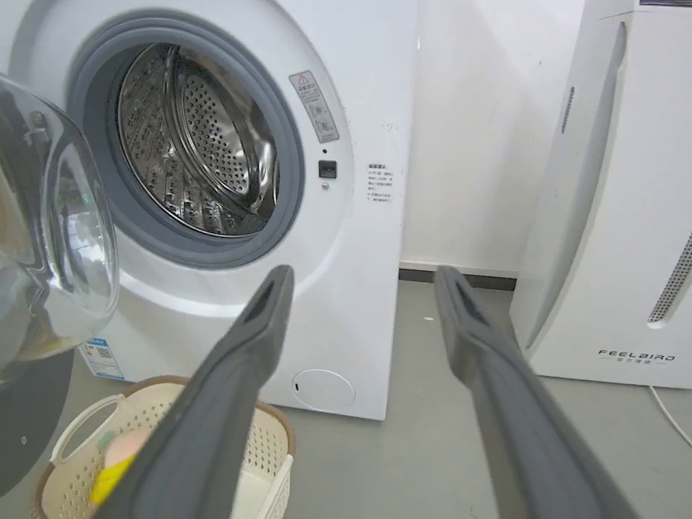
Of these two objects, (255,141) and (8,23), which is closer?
(8,23)

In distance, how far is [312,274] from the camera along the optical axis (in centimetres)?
51.8

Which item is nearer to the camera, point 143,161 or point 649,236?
point 649,236

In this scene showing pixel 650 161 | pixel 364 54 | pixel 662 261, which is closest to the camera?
pixel 364 54

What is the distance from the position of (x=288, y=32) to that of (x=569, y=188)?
50.3 centimetres

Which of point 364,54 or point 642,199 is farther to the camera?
point 642,199

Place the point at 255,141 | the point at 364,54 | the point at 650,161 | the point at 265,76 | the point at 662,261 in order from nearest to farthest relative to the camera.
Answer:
the point at 364,54 < the point at 265,76 < the point at 650,161 < the point at 662,261 < the point at 255,141

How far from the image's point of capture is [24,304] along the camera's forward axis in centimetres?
29.4

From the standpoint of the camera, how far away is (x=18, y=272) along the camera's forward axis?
0.293 metres

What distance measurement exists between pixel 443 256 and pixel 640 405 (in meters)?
0.547

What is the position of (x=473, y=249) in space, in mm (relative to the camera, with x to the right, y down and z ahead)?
(356, -31, 982)

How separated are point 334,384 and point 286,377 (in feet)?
0.278

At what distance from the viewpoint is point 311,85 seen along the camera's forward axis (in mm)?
397

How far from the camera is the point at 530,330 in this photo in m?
0.735

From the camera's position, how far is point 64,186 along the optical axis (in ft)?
1.140

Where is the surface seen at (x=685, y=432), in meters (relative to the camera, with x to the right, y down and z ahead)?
(0.633, 0.324, 0.617)

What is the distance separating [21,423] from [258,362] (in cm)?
37.7

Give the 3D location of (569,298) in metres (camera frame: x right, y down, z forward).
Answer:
(0.401, 0.070, 0.622)

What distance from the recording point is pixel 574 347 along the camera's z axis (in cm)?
68.0

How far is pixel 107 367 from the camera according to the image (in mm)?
711

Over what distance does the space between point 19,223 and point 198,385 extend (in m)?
0.341

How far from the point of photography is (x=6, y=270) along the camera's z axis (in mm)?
285

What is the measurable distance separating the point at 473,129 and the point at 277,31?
590 mm
